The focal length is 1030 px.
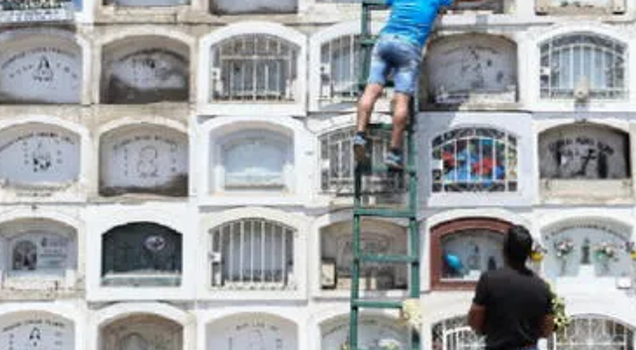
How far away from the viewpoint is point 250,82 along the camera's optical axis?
35.6 feet

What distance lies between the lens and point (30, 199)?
10.8m

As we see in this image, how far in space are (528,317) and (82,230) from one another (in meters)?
5.37

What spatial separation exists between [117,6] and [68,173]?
1.85 metres

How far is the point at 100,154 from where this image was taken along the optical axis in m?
10.9

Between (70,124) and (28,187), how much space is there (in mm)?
786

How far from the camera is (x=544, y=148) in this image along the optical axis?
10505 millimetres

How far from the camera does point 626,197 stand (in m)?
10.1

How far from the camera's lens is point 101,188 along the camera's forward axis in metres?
10.9

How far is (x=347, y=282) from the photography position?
10.4 m

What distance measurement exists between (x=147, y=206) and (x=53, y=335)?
5.40 ft

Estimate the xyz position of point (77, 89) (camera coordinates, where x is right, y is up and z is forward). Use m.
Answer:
(-2.53, 0.90, 11.19)

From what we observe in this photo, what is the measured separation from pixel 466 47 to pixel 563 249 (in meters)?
2.35

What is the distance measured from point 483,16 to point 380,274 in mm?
2839

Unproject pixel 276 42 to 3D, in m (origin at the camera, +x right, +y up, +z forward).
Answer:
(-0.43, 1.37, 10.82)

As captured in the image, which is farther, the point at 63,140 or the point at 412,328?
the point at 63,140

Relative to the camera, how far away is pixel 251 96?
10.8 meters

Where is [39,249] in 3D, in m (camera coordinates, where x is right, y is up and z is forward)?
(-2.89, -0.78, 10.95)

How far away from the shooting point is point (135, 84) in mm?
11213
